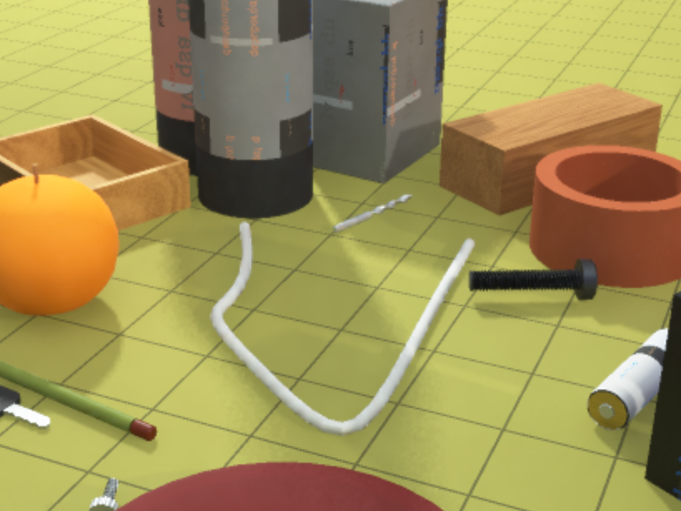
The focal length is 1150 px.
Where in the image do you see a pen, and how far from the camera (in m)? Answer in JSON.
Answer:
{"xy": [70, 398], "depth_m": 0.535}

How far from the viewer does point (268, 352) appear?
586mm

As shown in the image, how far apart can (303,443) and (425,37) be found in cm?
36.0

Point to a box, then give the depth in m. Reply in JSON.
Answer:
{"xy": [377, 72], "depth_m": 0.748}

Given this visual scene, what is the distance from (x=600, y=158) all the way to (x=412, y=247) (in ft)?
0.43

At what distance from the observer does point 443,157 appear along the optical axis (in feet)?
2.51

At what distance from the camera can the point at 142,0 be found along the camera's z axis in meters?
1.21

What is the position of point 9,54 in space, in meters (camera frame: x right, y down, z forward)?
(-0.299, -0.182, 1.037)

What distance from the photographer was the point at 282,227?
0.72m

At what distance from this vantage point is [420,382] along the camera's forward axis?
0.56 meters

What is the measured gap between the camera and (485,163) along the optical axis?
0.73 meters

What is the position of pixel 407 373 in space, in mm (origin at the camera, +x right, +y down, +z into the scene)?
(33, 59, 569)

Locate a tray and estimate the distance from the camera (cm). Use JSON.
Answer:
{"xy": [99, 162], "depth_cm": 80.2}

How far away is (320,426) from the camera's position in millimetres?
521

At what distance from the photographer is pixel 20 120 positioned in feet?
2.90
